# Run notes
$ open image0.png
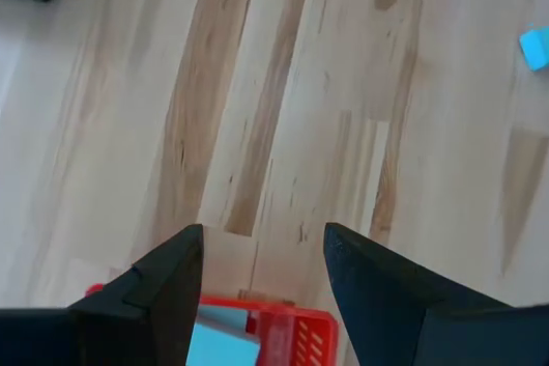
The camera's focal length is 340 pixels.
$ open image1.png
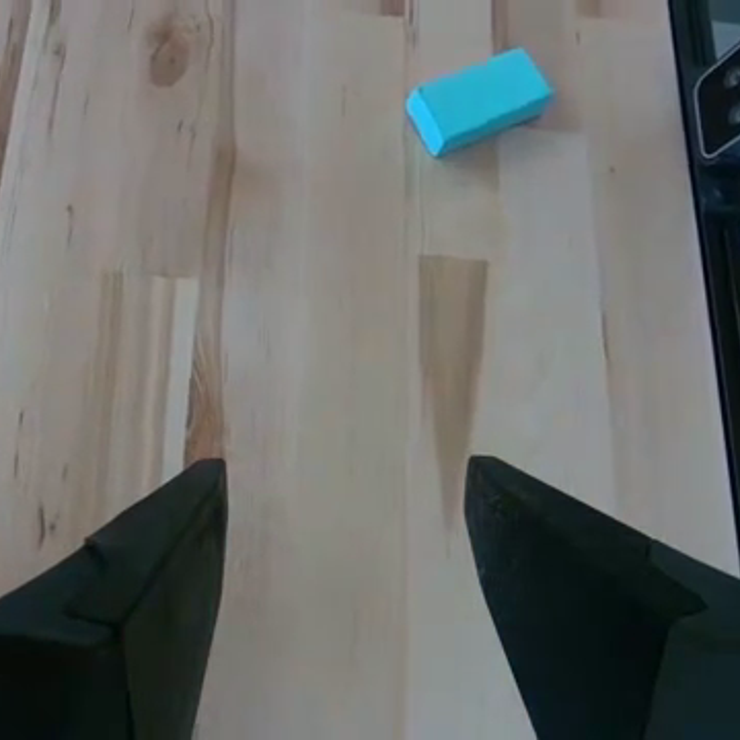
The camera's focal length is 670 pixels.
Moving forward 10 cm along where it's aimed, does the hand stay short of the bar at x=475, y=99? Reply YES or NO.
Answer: YES
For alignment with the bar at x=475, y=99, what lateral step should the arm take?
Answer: right 7.1 cm
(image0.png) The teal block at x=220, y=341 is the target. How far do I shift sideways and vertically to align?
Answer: left 2.2 cm, down 12.0 cm
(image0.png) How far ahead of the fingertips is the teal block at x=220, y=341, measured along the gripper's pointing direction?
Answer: 7.6 cm
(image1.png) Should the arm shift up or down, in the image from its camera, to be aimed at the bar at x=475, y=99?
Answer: up
